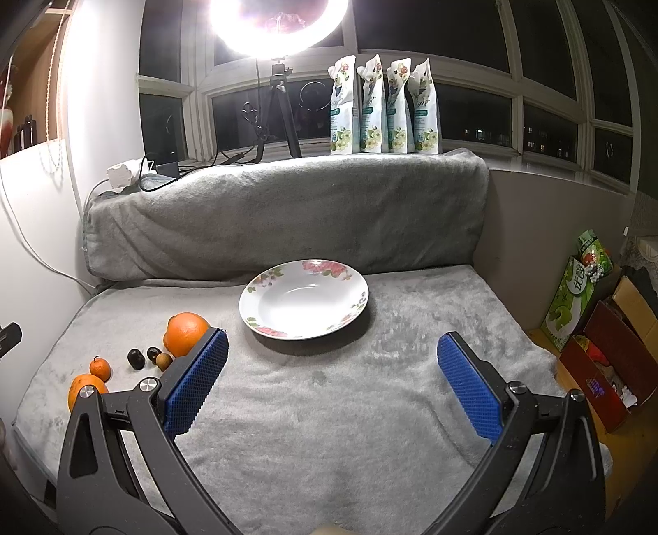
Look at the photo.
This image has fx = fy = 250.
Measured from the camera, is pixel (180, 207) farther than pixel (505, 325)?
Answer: Yes.
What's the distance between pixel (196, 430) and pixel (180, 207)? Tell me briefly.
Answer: Roughly 324 mm.
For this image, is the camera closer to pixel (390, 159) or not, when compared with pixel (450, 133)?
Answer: Yes.
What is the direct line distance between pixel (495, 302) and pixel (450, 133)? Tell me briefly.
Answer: About 1035 mm.
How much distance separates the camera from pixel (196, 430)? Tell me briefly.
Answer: 184 mm or so.
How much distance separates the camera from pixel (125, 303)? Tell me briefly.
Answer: 377 mm.
